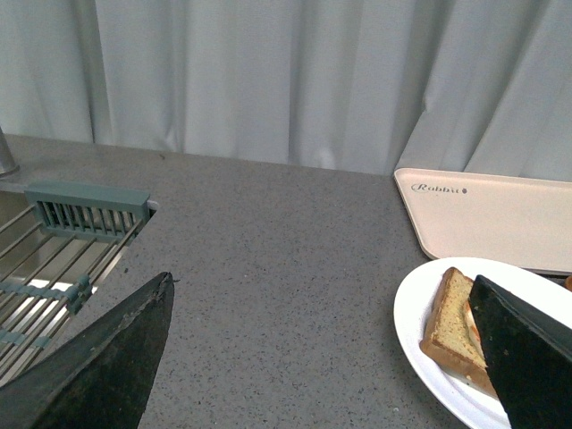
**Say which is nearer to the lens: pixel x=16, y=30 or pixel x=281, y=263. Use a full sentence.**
Between pixel x=281, y=263 and pixel x=16, y=30, the nearer to the camera turns out to be pixel x=281, y=263.

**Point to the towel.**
I don't see the towel anywhere in the frame.

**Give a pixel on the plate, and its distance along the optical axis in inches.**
x=413, y=308, 14.2 inches

